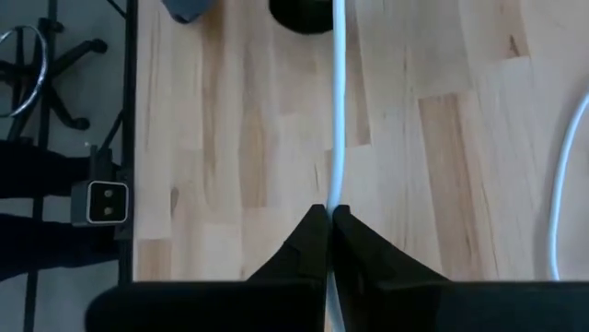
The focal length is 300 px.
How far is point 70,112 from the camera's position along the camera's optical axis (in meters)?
1.47

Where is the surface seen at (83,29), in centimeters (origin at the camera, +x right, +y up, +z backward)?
(-113.6, 72.0, -153.6)

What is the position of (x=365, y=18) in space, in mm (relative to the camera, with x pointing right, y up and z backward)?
(63, 142, -283)

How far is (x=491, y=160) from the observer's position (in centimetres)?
23.4

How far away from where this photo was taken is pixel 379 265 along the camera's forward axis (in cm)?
6.3

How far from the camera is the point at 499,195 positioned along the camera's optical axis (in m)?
0.23

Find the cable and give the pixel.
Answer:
(336,111)

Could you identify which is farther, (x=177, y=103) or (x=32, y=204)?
(x=32, y=204)

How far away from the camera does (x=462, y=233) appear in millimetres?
234

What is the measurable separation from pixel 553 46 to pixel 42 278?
1.94 m

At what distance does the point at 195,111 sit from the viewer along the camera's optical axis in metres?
0.33

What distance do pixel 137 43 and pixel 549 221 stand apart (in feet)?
1.53

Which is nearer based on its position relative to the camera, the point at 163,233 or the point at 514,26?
the point at 514,26

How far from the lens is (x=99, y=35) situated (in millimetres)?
1488

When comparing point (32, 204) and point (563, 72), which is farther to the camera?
point (32, 204)

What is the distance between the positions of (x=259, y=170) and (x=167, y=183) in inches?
4.44

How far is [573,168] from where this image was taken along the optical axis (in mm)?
217

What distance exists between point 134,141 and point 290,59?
21.0 centimetres
